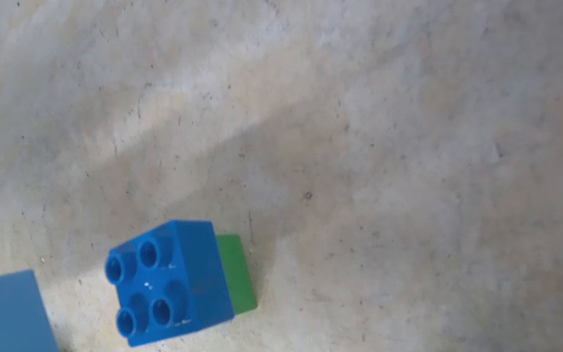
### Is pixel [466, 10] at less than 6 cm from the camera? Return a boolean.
false

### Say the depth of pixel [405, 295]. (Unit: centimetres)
12.7 cm

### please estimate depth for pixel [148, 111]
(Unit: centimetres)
19.5 cm

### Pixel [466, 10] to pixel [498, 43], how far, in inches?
0.5 in

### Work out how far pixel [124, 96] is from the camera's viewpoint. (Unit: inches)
8.0 in

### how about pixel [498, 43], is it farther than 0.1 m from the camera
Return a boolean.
true

